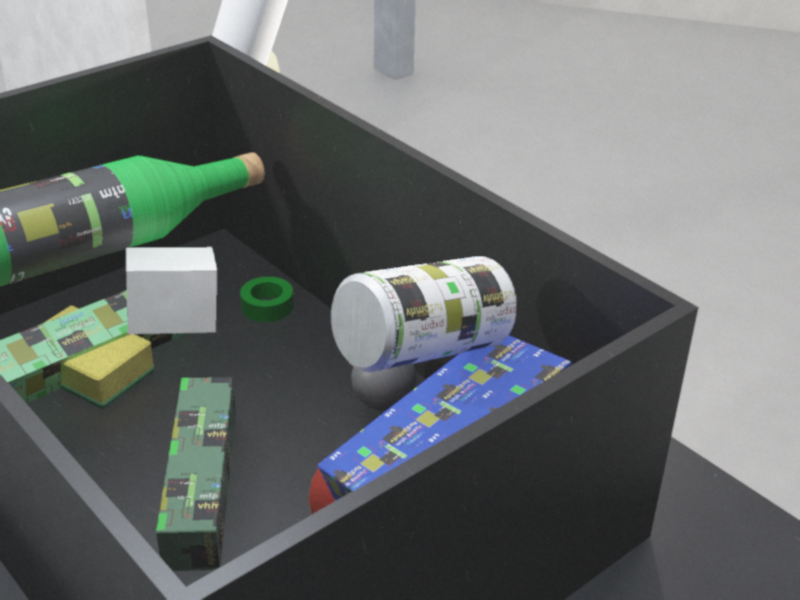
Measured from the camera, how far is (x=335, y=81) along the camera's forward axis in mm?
3156

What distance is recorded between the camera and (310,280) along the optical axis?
1.12 metres

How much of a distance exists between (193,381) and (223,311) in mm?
167

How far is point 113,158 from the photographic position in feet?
3.60

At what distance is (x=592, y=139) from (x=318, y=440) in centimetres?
208.8

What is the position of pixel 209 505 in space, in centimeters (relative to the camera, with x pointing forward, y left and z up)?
(83.1, 14.1, -15.2)

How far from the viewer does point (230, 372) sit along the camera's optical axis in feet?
3.37

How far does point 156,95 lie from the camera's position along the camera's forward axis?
1096mm

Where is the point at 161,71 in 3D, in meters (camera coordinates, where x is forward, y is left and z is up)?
(1.088, 0.231, 0.222)

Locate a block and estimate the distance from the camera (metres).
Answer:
[171,290], 0.968 metres

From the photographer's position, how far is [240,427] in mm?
966

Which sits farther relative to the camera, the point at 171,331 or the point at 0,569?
the point at 171,331

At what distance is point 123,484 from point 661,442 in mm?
426

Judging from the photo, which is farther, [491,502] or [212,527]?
[212,527]

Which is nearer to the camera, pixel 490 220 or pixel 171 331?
pixel 490 220

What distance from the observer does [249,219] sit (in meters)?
1.18

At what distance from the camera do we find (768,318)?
7.409 ft

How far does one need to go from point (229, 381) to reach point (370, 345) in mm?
251

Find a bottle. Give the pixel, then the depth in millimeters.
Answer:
[106, 209], 949 millimeters
